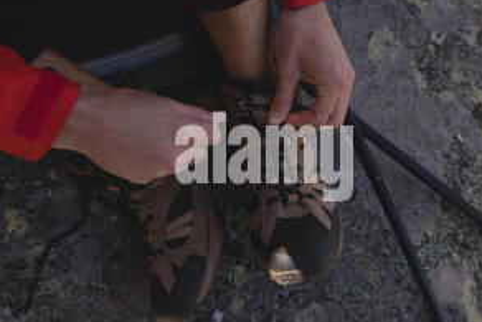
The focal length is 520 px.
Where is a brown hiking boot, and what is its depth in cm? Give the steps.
Position in the image: (286, 208)
Opposite edges: (240, 86), (312, 279)
Span in pixels = √((312 - 240)² + (279 - 86)²) = 206 px
Physical span ≈ 26.0 cm
Distance = focal length × physical span / span in pixels = 520 × 26.0 / 206 = 65.6 cm
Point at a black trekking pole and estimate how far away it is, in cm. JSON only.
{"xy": [406, 246], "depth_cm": 72.8}
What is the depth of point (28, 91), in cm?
47.6
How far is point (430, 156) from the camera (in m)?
0.828
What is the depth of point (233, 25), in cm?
57.6
